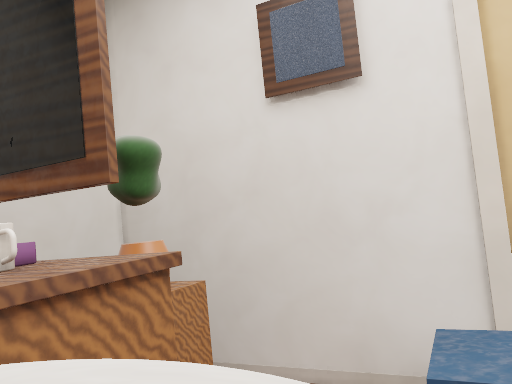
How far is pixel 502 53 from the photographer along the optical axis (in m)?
1.939

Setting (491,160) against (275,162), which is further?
(275,162)

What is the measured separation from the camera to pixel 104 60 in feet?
3.339

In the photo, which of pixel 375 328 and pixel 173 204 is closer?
pixel 375 328

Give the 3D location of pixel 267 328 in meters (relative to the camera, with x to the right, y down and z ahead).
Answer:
(0.066, 0.788, 2.427)

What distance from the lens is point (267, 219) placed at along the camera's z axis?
243.4 cm

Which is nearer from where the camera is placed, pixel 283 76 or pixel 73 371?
pixel 73 371

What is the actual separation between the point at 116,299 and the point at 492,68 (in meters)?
1.970

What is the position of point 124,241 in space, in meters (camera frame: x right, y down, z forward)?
(-0.911, 0.343, 2.912)

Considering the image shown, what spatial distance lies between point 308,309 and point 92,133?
167.1 centimetres

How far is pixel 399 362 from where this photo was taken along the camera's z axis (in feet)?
6.909

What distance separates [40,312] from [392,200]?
5.999 ft

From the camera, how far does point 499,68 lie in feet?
6.377

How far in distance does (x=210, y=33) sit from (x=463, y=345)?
84.91 inches

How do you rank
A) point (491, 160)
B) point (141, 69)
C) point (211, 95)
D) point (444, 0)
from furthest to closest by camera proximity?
point (141, 69)
point (211, 95)
point (444, 0)
point (491, 160)

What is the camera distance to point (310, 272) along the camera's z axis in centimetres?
231.6

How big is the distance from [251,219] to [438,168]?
1050mm

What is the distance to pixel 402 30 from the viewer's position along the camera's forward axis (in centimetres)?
211.5

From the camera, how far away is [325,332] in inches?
89.58

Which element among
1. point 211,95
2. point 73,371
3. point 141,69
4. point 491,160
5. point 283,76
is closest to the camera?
point 73,371

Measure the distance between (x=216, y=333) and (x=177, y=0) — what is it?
2135mm

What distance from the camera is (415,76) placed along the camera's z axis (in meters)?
2.086

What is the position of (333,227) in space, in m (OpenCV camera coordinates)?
(0.417, 0.191, 2.261)
